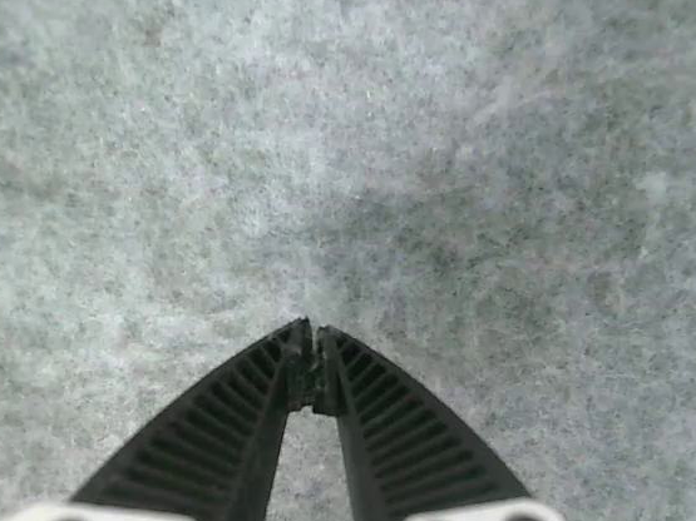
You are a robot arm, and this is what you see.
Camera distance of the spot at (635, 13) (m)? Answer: 0.127m from the camera.
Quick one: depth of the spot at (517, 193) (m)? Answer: Its depth is about 0.134m.
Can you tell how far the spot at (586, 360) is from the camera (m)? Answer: Depth: 0.139m.
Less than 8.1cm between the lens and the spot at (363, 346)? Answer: Nope
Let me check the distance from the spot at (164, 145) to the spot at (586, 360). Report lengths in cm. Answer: The distance is about 11.5cm.
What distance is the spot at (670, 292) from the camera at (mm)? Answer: 136mm.
